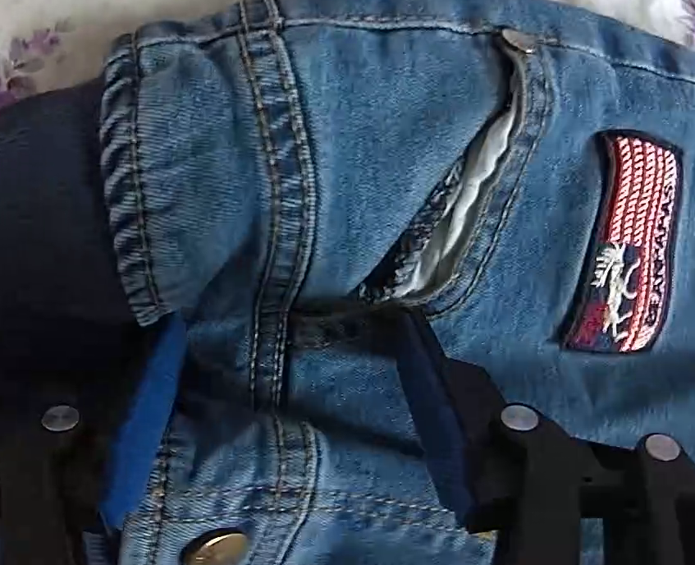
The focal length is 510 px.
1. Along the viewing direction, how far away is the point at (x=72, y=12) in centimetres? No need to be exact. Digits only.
8
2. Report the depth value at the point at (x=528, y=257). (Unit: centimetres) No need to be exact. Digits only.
11
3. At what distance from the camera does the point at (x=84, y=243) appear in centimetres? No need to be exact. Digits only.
8
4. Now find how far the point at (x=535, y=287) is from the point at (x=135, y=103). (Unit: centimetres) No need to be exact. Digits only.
9
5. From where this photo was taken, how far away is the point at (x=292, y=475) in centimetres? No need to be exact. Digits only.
10
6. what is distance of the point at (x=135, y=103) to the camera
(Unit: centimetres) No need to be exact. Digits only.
8
